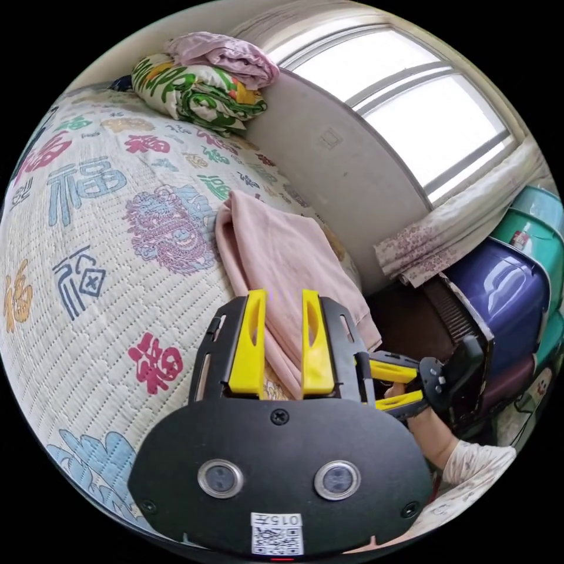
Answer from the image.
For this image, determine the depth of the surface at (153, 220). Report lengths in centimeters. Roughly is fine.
The depth is 18 centimeters.
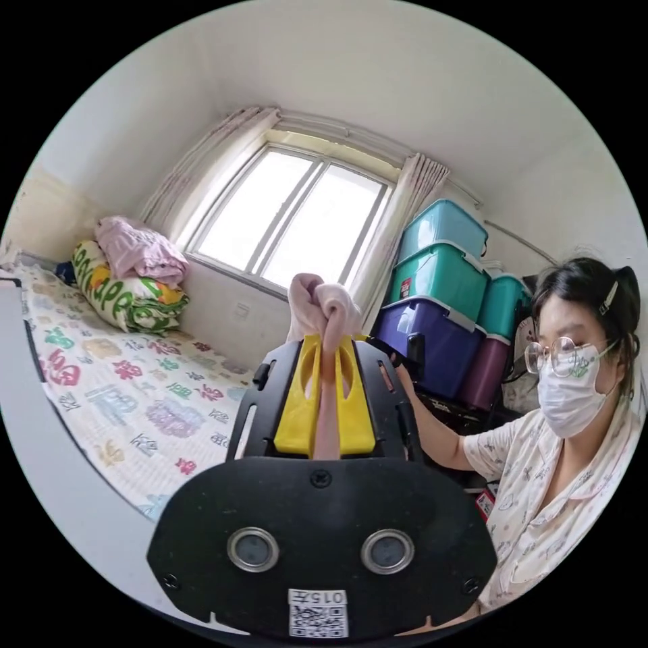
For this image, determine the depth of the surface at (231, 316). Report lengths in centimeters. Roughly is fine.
The depth is 128 centimeters.
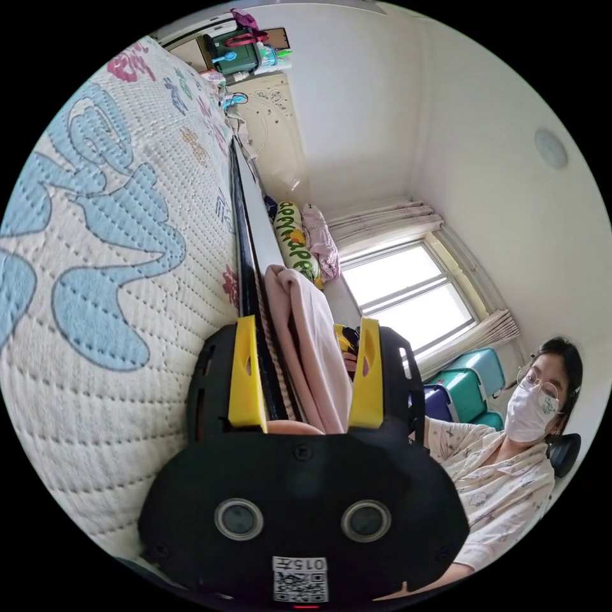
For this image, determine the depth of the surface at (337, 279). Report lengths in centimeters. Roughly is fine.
The depth is 213 centimeters.
